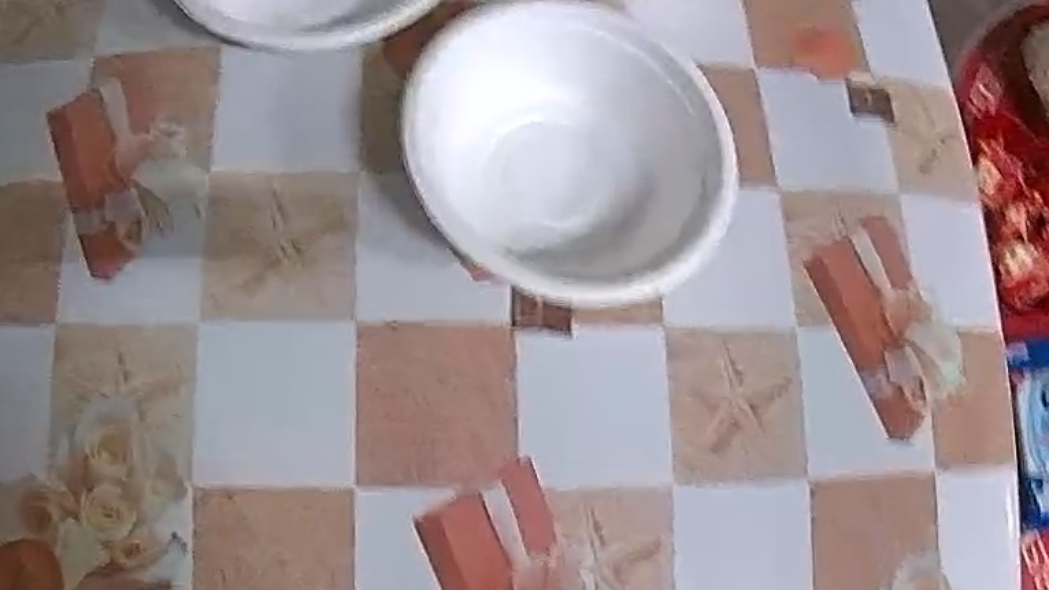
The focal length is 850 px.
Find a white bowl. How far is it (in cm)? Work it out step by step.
Pixel: (564, 147)
Edges: (429, 48), (706, 258)
Apparent span = √((706 - 429)² + (258 - 48)²) = 348 px
Actual span ≈ 12.9 cm
Distance = focal length × actual span / apparent span = 850 × 12.9 / 348 = 31.5 cm
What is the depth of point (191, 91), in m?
0.341
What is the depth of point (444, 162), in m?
0.310
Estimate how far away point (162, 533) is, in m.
0.306
